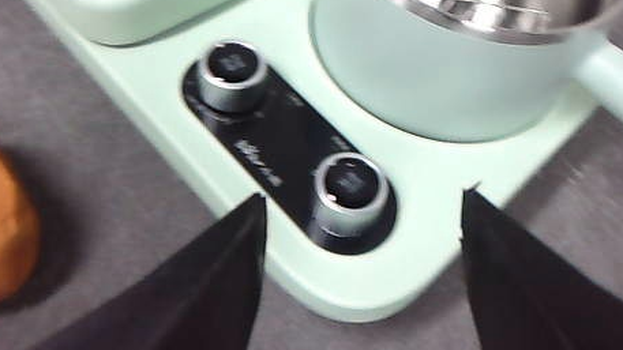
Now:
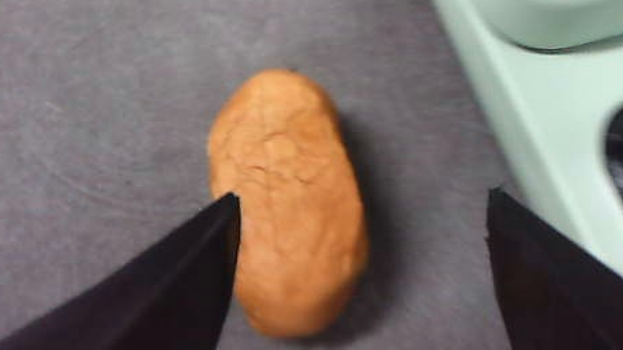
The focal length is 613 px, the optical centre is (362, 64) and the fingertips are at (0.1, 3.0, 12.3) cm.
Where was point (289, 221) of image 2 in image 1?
out of view
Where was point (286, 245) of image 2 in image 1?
out of view
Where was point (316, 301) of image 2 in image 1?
out of view
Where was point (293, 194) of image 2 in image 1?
out of view
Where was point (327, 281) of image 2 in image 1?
out of view
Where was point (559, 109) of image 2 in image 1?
[150, 78]
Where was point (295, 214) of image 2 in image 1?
out of view
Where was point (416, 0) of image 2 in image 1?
[57, 47]
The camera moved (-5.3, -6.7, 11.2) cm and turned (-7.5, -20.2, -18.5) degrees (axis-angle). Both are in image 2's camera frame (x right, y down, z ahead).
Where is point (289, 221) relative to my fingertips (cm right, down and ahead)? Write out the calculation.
Match in image 1: out of view, so can't triangulate
Depth ≈ 19.8 cm
Right of the camera = (x − centre x) × depth ÷ focal length = (289 − 362) × 19.8 ÷ 613 = -2.4 cm
Down from the camera = (y − centre y) × depth ÷ focal length = (221 − 64) × 19.8 ÷ 613 = 5.1 cm
Offset = (right, down, depth) − fingertips = (-2.4, 5.1, 19.8) − (0.1, 3.0, 12.3) = (-2.5, 2.1, 7.5) cm
Between the fingers? no
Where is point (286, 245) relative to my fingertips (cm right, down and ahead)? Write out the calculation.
Match in image 1: out of view, so can't triangulate
Depth ≈ 19.5 cm
Right of the camera = (x − centre x) × depth ÷ focal length = (286 − 362) × 19.5 ÷ 613 = -2.4 cm
Down from the camera = (y − centre y) × depth ÷ focal length = (245 − 64) × 19.5 ÷ 613 = 5.8 cm
Offset = (right, down, depth) − fingertips = (-2.4, 5.8, 19.5) − (0.1, 3.0, 12.3) = (-2.5, 2.8, 7.2) cm
Between the fingers? no
